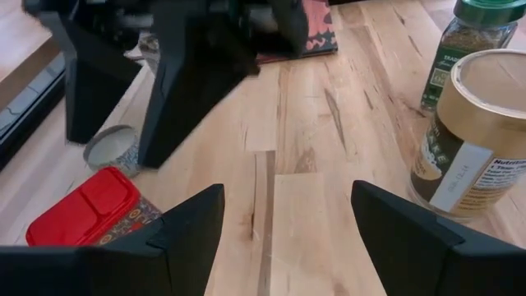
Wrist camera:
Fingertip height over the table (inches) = 4.5
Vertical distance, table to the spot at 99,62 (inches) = 5.4
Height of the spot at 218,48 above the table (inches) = 5.9
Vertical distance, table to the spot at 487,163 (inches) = 3.0
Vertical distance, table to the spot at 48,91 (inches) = 0.7
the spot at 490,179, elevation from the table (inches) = 2.4
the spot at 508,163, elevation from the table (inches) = 3.1
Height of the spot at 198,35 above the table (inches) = 6.3
